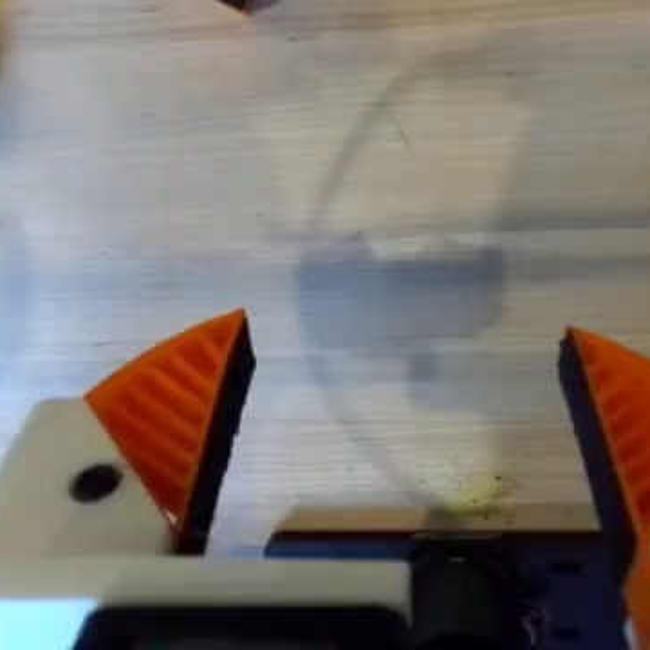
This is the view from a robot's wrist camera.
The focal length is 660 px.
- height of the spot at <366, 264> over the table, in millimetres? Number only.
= 0
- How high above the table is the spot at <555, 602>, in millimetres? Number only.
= 18
